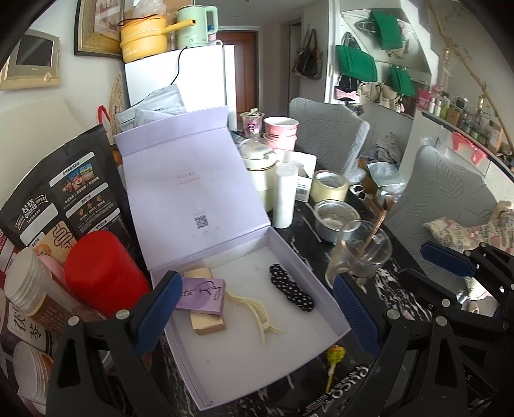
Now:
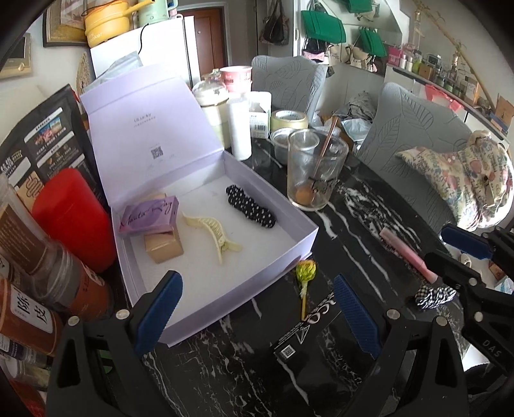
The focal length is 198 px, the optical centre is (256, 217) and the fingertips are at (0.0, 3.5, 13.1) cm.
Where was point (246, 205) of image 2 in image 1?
[290, 290]
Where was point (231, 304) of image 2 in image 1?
[272, 381]
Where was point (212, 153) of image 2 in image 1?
[258, 228]
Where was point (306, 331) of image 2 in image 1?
[330, 404]
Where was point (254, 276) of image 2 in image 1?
[293, 361]
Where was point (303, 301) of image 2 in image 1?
[329, 377]
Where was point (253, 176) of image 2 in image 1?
[297, 261]
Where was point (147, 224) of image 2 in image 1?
[196, 306]
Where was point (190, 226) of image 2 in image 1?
[232, 301]
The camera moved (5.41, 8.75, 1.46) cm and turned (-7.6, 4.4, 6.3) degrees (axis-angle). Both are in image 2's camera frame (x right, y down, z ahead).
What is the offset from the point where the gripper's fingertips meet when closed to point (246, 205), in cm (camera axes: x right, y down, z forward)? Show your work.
In image 1: (290, 290)
Lens distortion: too large to triangulate
Depth ≈ 29.1 cm
Right of the camera = (x − centre x) × depth / focal length = (246 − 256) × 29.1 / 198 = -1.5 cm
Down from the camera = (y − centre y) × depth / focal length = (205 − 217) × 29.1 / 198 = -1.8 cm
From the fingertips = (right, down, depth) − fingertips = (-1.5, -1.8, 29.1) − (0.0, 3.5, 13.1) = (-1.5, -5.3, 16.0) cm
Would closing now pinch that exact spot? no
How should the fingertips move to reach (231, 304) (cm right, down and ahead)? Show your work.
In image 1: (272, 381)
Lens distortion: too large to triangulate
Depth ≈ 20.3 cm
Right of the camera ≈ -2.7 cm
Down from the camera ≈ 9.7 cm
From the fingertips = (right, down, depth) − fingertips = (-2.7, 9.7, 20.3) − (0.0, 3.5, 13.1) = (-2.7, 6.2, 7.2) cm
Would closing now pinch that exact spot? no
